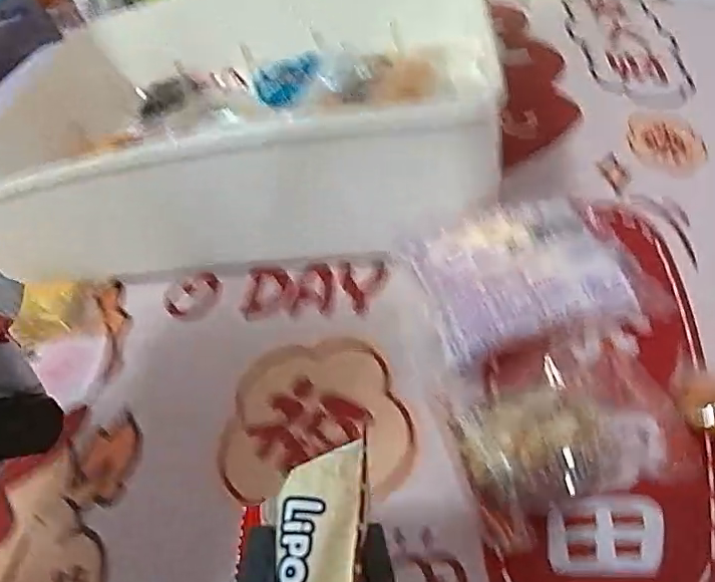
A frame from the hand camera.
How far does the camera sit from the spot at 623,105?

Roughly 36.0 centimetres.

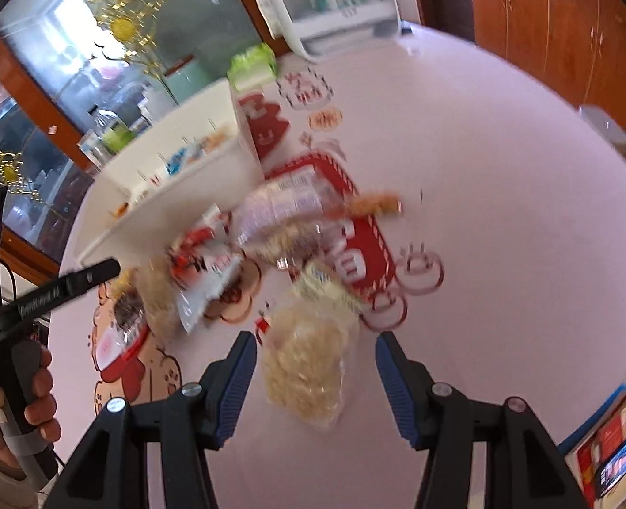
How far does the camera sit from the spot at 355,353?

Roughly 19.9 centimetres.

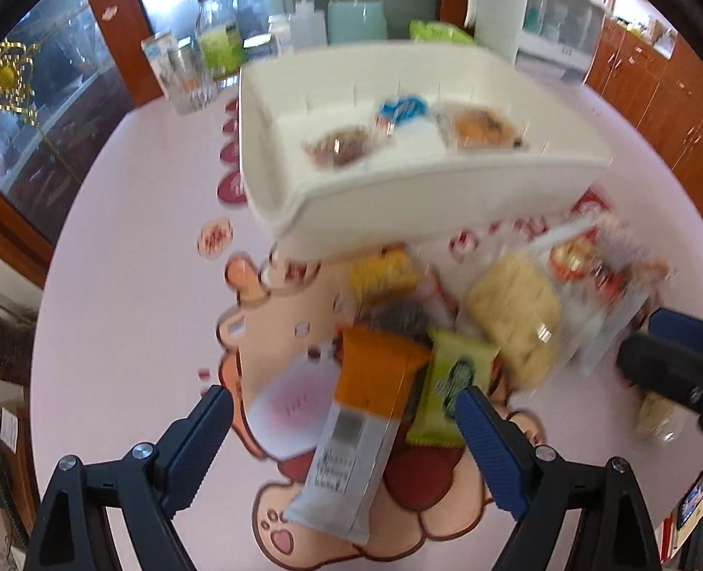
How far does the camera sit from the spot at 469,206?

Roughly 20.6 centimetres.

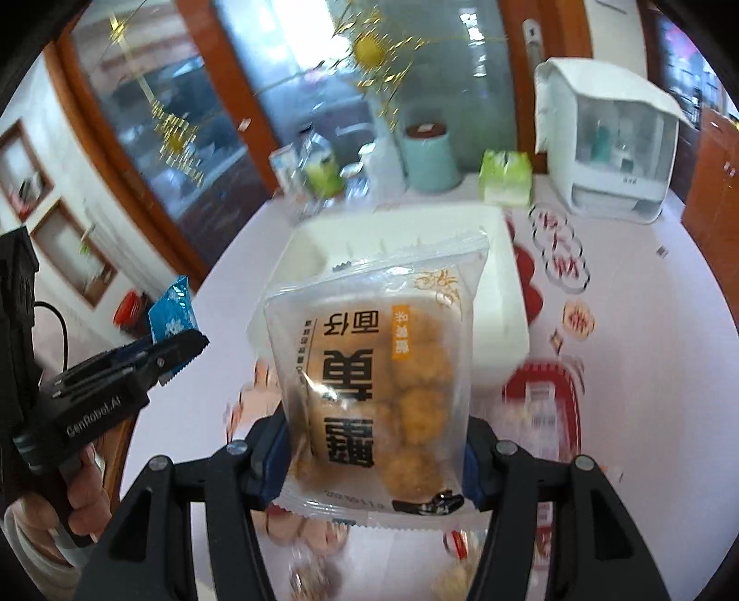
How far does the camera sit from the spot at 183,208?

Roughly 93.0 centimetres.

